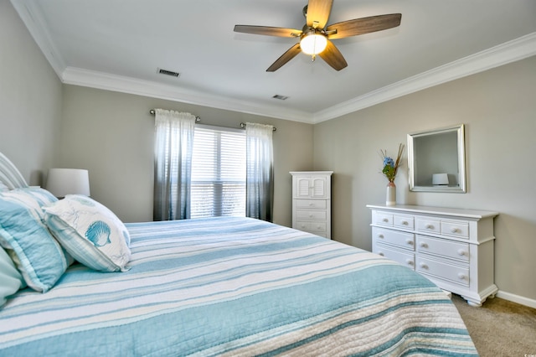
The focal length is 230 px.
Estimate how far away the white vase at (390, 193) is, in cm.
316.0
